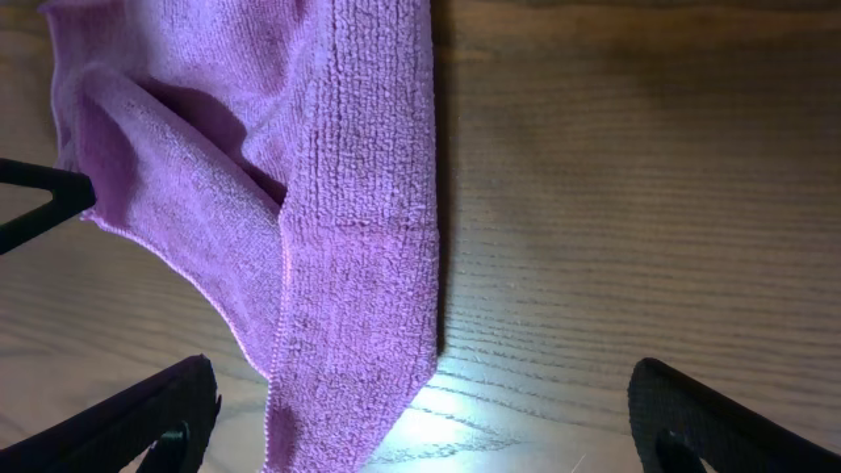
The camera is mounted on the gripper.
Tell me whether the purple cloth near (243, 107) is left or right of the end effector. Left.
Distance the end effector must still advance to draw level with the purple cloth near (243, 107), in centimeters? 14.5 centimeters.
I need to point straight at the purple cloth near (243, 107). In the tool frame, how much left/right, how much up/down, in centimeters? Left: 8.7 centimeters / up: 4.1 centimeters.
